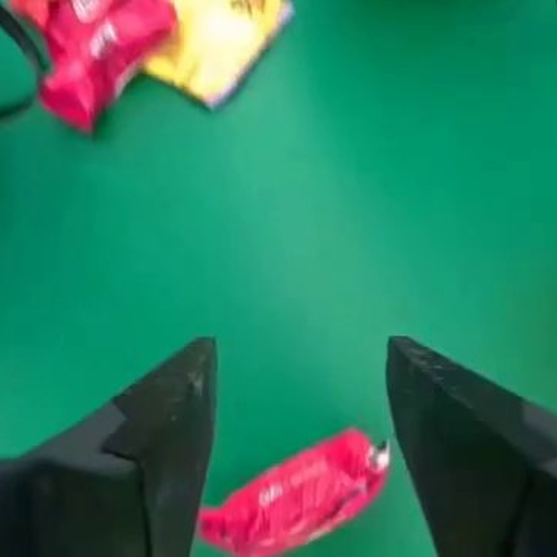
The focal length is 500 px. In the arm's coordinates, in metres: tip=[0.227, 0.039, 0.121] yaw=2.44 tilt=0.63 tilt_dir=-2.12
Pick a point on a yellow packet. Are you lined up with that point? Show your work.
Yellow packet: at (229, 28)
Spot straight below the gripper: (310, 388)
Offset right in the image ≈ -0.041 m
Offset up in the image ≈ 0.194 m
Image right, in the arm's axes = (cos(yaw), sin(yaw)) = (cos(2.44), sin(2.44)) = (-0.764, 0.645)
Image up, in the arm's axes = (-sin(yaw), cos(yaw)) = (-0.645, -0.764)
Move = offset right × image right + offset up × image up = -0.041 × (-0.764, 0.645) + 0.194 × (-0.645, -0.764) = (-0.094, -0.175) m
Target = tip + move = (0.227, 0.039) + (-0.094, -0.175) = (0.133, -0.136) m
Length of the move = √((-0.094)² + (-0.175)²) = 0.199 m
Lined up (within 0.02 m)? 0.199 ≥ 0.02, so no
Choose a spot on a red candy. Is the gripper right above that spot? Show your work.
Red candy: at (308, 495)
Spot straight below the gripper: (310, 388)
Offset right in the image ≈ -0.002 m
Offset up in the image ≈ -0.045 m
Image right, in the arm's axes = (cos(yaw), sin(yaw)) = (cos(2.44), sin(2.44)) = (-0.764, 0.645)
Image up, in the arm's axes = (-sin(yaw), cos(yaw)) = (-0.645, -0.764)
Move = offset right × image right + offset up × image up = -0.002 × (-0.764, 0.645) + (-0.045) × (-0.645, -0.764) = (0.031, 0.033) m
Target = tip + move = (0.227, 0.039) + (0.031, 0.033) = (0.258, 0.072) m
Length of the move = √(0.031² + 0.033²) = 0.045 m
Lined up (within 0.02 m)? 0.045 ≥ 0.02, so no
